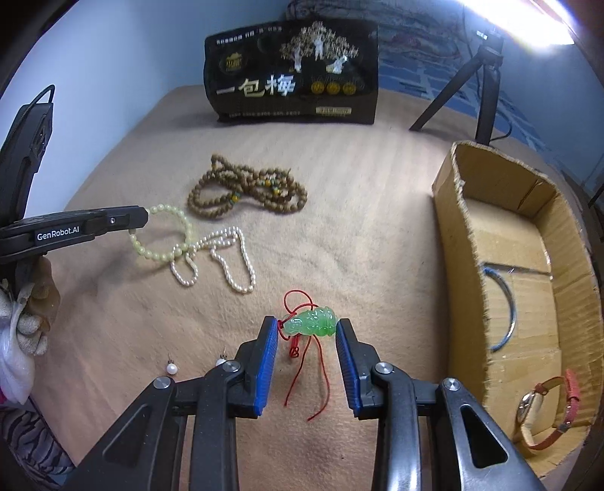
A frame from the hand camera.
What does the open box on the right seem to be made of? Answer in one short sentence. It seems to be made of cardboard.
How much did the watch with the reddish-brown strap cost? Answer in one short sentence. I can't tell its price from the photo.
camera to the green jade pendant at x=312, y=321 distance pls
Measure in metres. 0.121
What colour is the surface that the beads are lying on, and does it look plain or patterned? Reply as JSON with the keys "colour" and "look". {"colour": "tan", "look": "plain"}
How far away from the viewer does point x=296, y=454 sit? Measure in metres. 0.114
